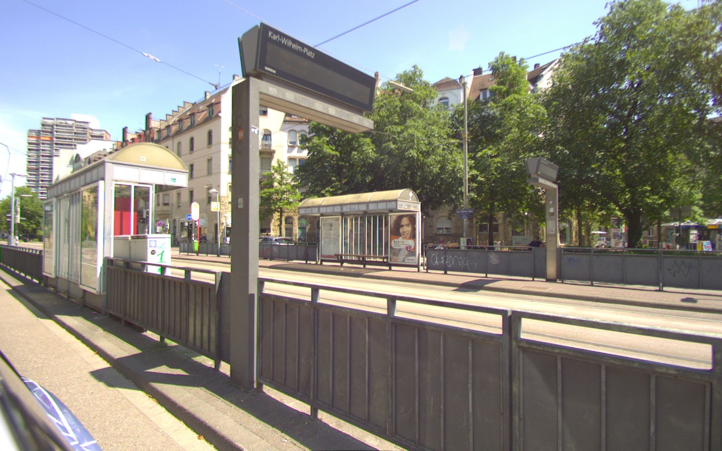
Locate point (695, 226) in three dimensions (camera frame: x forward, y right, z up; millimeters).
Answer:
(37516, 33961, -164)

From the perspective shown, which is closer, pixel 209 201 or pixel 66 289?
pixel 66 289

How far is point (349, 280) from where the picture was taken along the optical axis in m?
12.4

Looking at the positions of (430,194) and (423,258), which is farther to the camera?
(430,194)

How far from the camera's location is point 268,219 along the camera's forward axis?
149 ft

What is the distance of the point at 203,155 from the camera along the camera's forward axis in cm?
4691

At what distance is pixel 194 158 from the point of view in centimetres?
4840

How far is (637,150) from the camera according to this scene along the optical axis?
53.5 feet

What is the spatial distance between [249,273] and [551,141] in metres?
16.4

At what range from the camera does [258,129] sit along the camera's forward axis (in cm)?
326

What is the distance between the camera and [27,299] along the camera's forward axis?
821cm

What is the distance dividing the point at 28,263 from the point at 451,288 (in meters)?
12.8

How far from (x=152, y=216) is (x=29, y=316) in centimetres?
285

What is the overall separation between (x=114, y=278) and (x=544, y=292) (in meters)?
8.80

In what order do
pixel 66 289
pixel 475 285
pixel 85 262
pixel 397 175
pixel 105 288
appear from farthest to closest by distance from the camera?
pixel 397 175, pixel 475 285, pixel 66 289, pixel 85 262, pixel 105 288

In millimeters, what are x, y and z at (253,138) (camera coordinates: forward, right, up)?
(3209, -874, 713)

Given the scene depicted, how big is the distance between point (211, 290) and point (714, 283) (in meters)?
12.0

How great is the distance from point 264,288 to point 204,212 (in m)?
39.5

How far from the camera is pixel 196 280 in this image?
40.0ft

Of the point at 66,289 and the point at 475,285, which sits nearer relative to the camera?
the point at 66,289

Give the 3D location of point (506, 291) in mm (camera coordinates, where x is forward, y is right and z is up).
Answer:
(9467, 3804, -1641)

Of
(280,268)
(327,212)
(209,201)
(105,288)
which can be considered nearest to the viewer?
(105,288)

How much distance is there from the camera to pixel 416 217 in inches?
526
